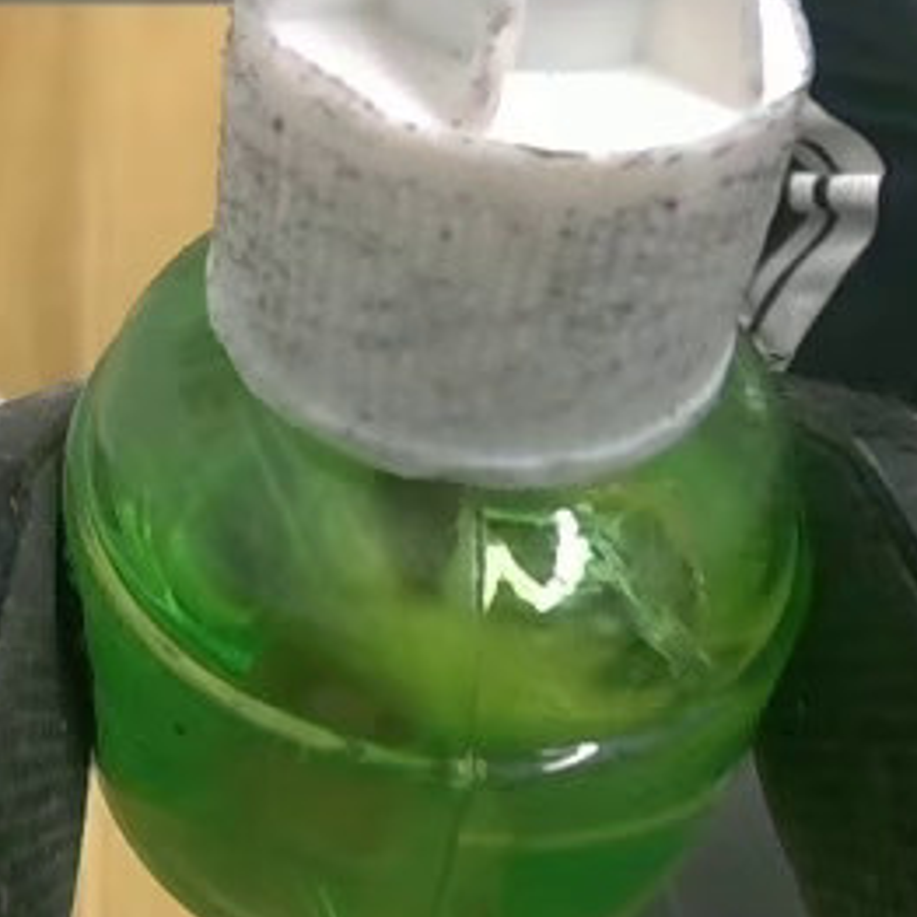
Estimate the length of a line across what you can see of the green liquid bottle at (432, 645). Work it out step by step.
True size ≈ 3.7 cm
Opposite edges: (70, 574), (760, 710)
Size in the image = √((760 − 70)² + (710 − 574)²) = 703 px
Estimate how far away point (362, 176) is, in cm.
5.8
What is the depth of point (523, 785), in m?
0.067
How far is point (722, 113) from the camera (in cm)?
5.7
